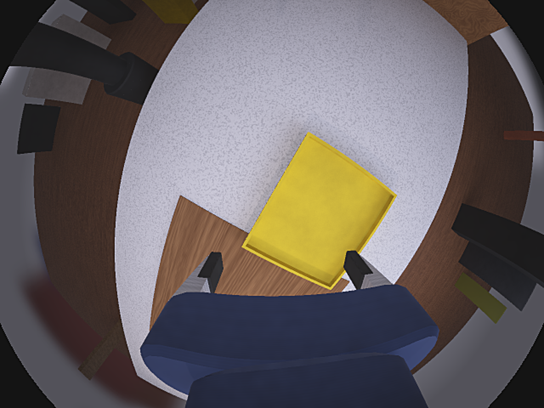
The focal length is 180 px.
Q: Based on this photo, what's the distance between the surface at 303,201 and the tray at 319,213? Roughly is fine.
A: 3 cm
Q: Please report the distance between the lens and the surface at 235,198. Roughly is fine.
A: 25 cm
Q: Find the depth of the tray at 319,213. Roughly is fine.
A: 25 cm
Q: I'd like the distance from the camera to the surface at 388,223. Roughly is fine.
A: 25 cm
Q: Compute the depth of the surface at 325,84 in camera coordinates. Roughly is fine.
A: 21 cm
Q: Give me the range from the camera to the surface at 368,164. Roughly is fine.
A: 23 cm
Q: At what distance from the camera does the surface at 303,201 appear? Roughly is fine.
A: 24 cm
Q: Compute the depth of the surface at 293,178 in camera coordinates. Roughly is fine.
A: 24 cm
